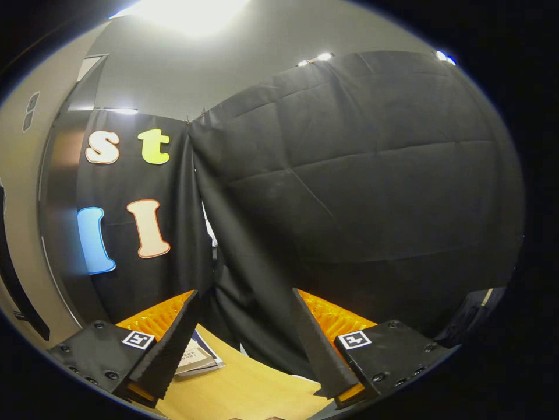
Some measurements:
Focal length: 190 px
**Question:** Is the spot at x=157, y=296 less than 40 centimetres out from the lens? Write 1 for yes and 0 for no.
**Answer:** 0

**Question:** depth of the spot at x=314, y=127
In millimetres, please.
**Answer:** I'd estimate 555 millimetres.

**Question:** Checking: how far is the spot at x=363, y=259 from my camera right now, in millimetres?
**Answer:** It's about 499 millimetres away.

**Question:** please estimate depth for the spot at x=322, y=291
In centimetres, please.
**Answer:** It's about 57.0 centimetres away.

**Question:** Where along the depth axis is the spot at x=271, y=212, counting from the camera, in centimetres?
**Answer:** The spot at x=271, y=212 sits about 65.7 centimetres away.

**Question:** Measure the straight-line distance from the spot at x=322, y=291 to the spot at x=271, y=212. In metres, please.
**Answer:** Somewhere around 0.368 metres.

